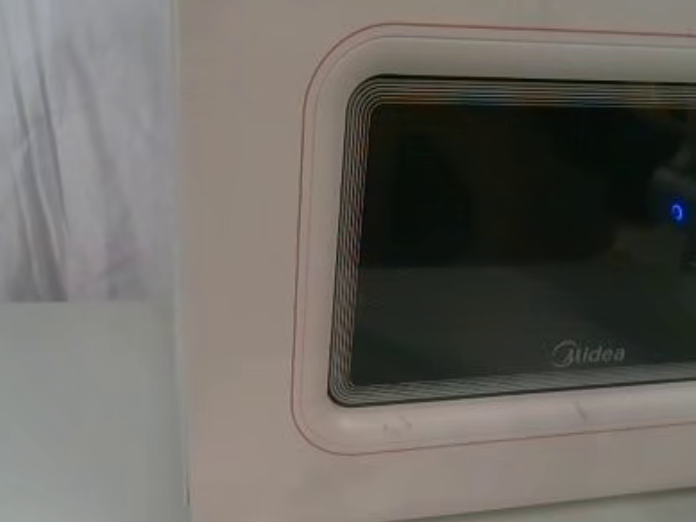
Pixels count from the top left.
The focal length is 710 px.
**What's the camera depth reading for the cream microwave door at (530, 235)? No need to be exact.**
27 cm

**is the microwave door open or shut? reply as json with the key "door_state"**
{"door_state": "shut"}

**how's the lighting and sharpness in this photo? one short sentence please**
the lighting is dim and the image looks a bit soft and grainy.

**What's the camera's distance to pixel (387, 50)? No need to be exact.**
22 cm

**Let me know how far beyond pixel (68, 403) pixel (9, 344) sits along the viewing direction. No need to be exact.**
6 cm

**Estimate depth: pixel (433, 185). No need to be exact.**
25 cm

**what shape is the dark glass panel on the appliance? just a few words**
rectangle with rounded corners

